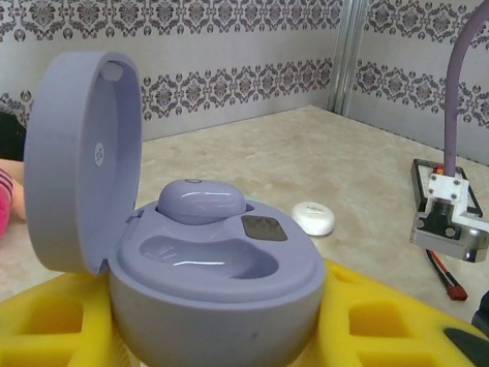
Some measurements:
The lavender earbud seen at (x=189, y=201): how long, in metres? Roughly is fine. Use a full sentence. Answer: Tip to tip, the lavender earbud seen at (x=189, y=201) measures about 0.02 metres.
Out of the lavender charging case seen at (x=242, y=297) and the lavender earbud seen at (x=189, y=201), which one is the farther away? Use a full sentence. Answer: Of the lavender charging case seen at (x=242, y=297) and the lavender earbud seen at (x=189, y=201), the more remote from the camera is the lavender earbud.
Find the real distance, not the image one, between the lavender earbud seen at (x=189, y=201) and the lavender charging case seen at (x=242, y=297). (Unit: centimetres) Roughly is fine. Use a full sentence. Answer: The distance from the lavender earbud seen at (x=189, y=201) to the lavender charging case seen at (x=242, y=297) is 3 centimetres.
